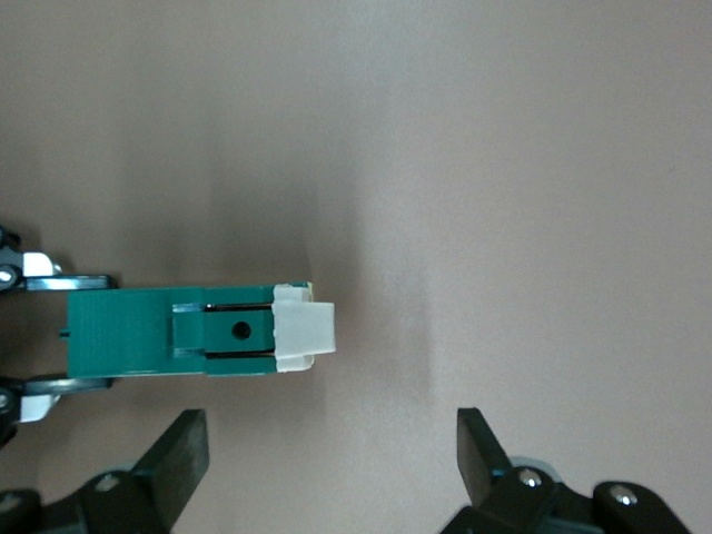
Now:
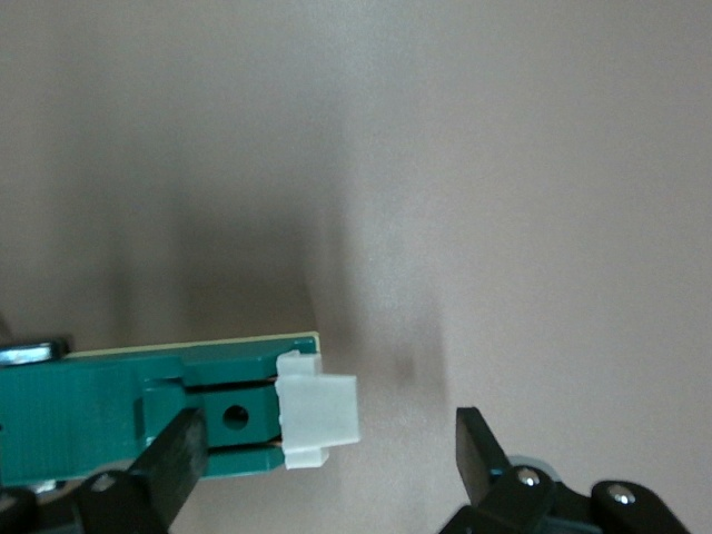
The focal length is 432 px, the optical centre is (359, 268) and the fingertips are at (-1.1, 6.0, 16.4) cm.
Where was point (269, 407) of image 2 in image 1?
[266, 324]
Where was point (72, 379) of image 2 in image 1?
[122, 302]
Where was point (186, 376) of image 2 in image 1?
[205, 300]
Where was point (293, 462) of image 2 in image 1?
[282, 366]
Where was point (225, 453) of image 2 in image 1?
[232, 358]
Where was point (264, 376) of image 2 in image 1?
[264, 301]
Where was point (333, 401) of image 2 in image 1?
[314, 320]
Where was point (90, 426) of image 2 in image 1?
[134, 337]
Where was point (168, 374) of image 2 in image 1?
[192, 300]
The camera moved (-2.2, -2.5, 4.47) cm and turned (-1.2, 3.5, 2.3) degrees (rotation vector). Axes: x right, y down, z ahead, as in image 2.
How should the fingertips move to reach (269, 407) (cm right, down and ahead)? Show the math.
Same point in image 1: (266, 324)
Lens distortion: small
With the camera's turn undone = (266, 324) rotated by (1.2, -3.5, -2.3) degrees = (240, 320)
Parallax in y = 320 - 407 = -87 px
Pixels from centre = 320 - 268 = 52 px
Depth = (focal length * move down - pixels from centre * move ahead) / parallax = (432 * (-2.5) - 52 * 4.47) / (-87) = (-1080 - 232.44) / (-87) = -1312.44 / (-87) = 15.1 cm
Right of the camera = (x - centre x) * depth / focal length = (269 - 359) * 15.1 / 432 = -3.1 cm
Down from the camera = (y - centre y) * depth / focal length = (407 - 268) * 15.1 / 432 = 4.9 cm
Offset = (right, down, depth) - fingertips = (-3.1, 4.9, 15.1) - (-1.1, 6.0, 16.4) = (-2.0, -1.1, -1.3) cm
If I closed now, would that point be between the fingertips? maybe
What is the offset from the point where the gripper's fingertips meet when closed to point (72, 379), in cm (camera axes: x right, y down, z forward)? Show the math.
Same point in image 1: (122, 302)
Lens distortion: small
With the camera's turn undone = (122, 302) rotated by (1.2, -3.5, -2.3) degrees = (88, 304)
Parallax in y = 304 - 379 = -75 px
Pixels from centre = 304 - 268 = 36 px
Depth = (focal length * move down - pixels from centre * move ahead) / parallax = (432 * (-2.5) - 36 * 4.47) / (-75) = (-1080 - 160.92) / (-75) = -1240.92 / (-75) = 16.5 cm
Right of the camera ≈ -11.1 cm
Down from the camera ≈ 4.3 cm
Offset = (right, down, depth) - fingertips = (-11.1, 4.3, 16.5) - (-1.1, 6.0, 16.4) = (-10.0, -1.7, 0.1) cm
If I closed now, would that point be between the fingertips? no
